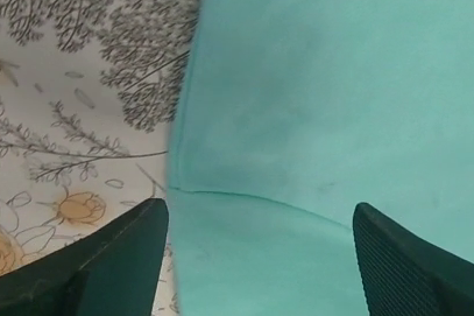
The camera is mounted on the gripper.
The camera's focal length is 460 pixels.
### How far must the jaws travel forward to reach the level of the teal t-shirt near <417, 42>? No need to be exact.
6 cm

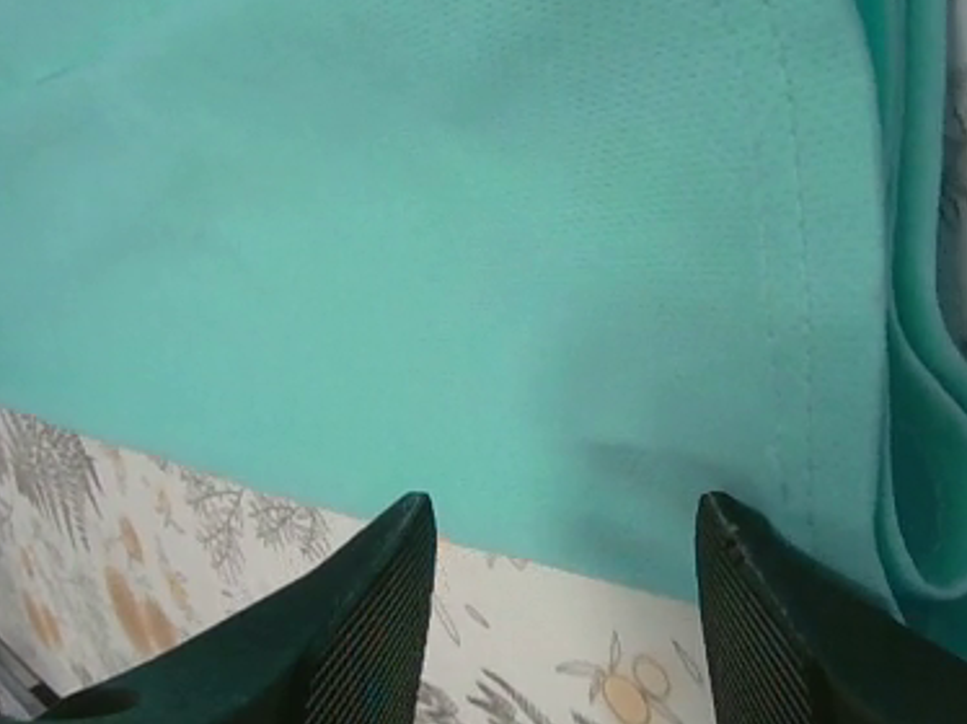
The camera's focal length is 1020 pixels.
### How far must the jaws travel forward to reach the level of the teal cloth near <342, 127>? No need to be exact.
8 cm

